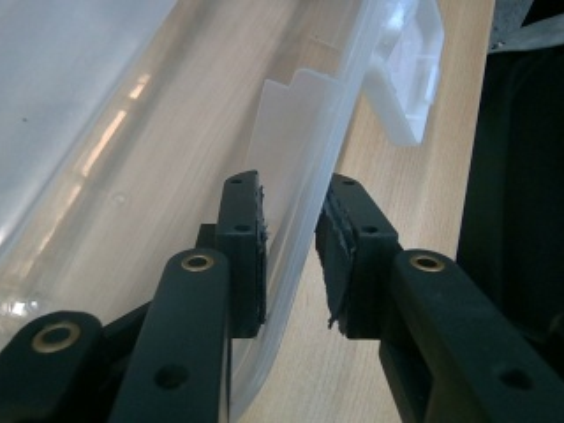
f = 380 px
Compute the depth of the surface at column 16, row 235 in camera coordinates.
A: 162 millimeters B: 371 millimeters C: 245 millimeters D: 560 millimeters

A

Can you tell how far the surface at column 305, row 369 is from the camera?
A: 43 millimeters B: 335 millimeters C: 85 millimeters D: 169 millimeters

D

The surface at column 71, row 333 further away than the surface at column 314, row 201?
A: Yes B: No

B

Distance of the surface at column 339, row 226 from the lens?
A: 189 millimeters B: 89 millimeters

B

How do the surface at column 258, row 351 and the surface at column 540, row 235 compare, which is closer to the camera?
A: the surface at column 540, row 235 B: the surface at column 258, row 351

B

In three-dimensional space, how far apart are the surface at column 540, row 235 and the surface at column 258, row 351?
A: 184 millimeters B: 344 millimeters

A

